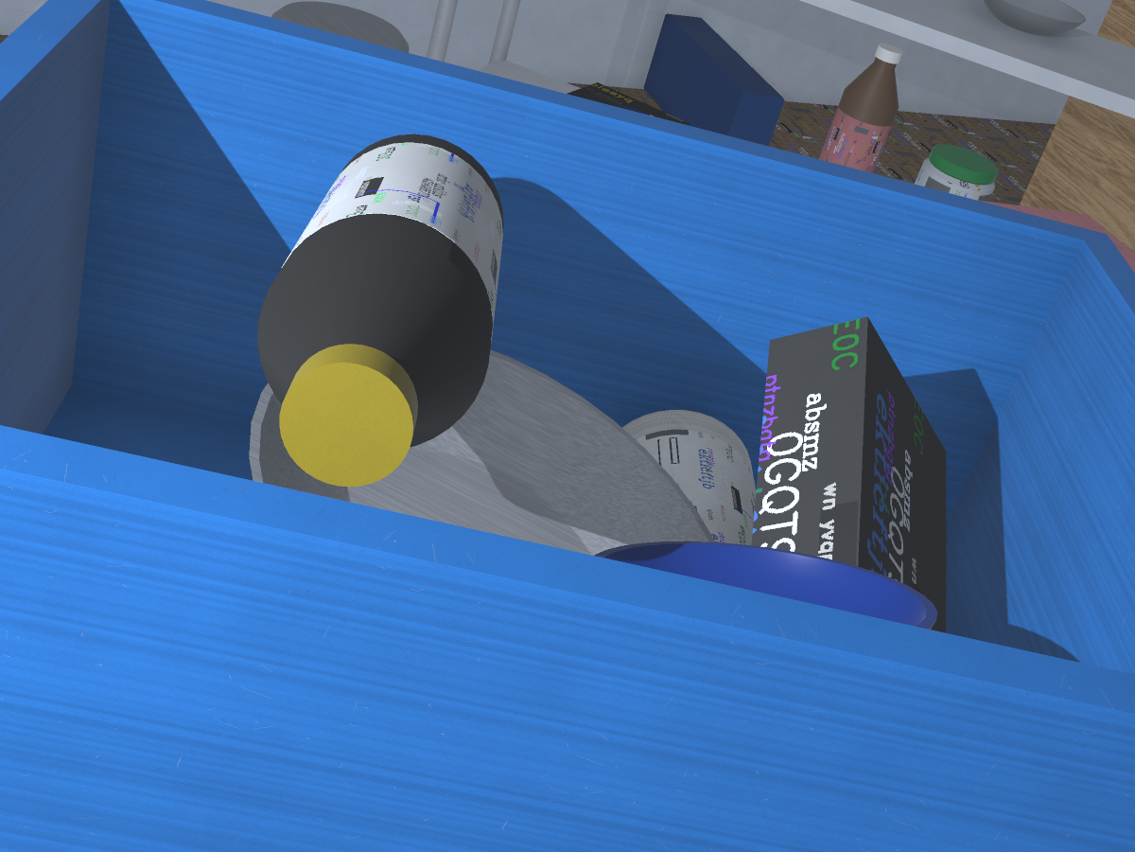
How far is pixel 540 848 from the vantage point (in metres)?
0.34

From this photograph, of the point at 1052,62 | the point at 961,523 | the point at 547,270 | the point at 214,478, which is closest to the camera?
the point at 214,478

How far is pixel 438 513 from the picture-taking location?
0.47m

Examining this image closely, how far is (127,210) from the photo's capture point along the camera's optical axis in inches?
22.37

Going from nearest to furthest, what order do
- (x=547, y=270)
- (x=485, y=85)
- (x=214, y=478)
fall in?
(x=214, y=478) < (x=485, y=85) < (x=547, y=270)

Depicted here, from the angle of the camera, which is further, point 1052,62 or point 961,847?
point 1052,62

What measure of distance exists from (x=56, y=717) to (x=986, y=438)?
0.41 metres

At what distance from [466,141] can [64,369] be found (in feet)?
0.61

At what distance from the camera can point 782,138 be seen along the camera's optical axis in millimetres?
3845

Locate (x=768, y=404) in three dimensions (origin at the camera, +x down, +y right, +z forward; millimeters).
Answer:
(-7, 68, 504)

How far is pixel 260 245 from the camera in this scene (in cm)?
57.5

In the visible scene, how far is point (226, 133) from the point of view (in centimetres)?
55.2

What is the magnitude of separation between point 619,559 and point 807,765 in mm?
119

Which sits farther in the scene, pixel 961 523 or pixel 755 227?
pixel 961 523

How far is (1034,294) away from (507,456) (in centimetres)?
22.7

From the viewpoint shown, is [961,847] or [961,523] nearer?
[961,847]

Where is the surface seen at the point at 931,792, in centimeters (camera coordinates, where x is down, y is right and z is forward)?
(8.2, 8.1, 33.0)

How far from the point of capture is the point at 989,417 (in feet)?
2.01

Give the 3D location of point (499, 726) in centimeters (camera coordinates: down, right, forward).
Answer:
(6.5, -1.5, 32.1)

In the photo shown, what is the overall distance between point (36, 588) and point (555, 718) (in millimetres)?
111

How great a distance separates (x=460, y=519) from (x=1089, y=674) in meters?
0.21

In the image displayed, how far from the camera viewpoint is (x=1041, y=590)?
0.54 meters

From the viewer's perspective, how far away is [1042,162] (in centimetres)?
291.3
